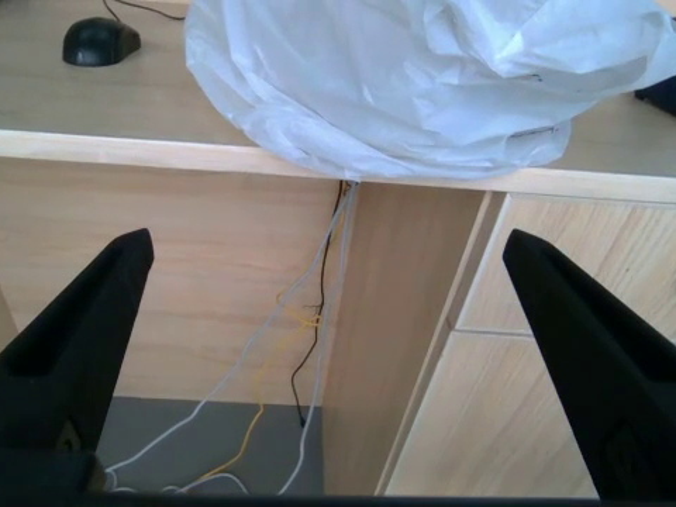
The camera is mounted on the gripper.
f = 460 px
- When you look at this picture and think about how far things are from the camera, which would you say is nearer, the point at (x=95, y=66) or the point at (x=110, y=442)? Use a full sentence.
- Of the point at (x=95, y=66) and the point at (x=110, y=442), the shallower in depth is the point at (x=95, y=66).
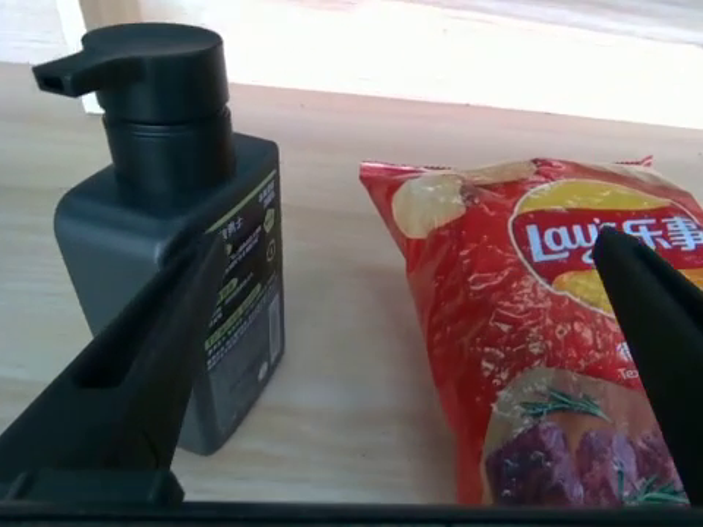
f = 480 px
- When you look at this picture and think about how far things are from the camera, which would you say is nearer, the point at (x=302, y=461) or the point at (x=457, y=62)? Use a full sentence.
- Of the point at (x=302, y=461) and the point at (x=457, y=62), the shallower in depth is the point at (x=302, y=461).
